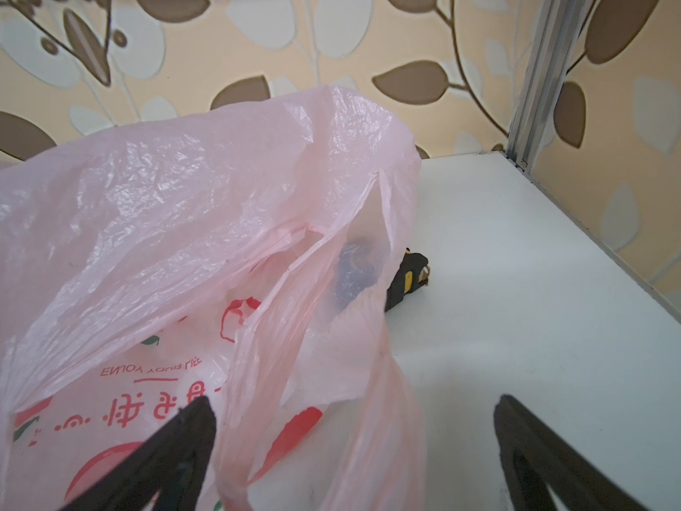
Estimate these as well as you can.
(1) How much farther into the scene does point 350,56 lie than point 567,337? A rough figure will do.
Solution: about 17 centimeters
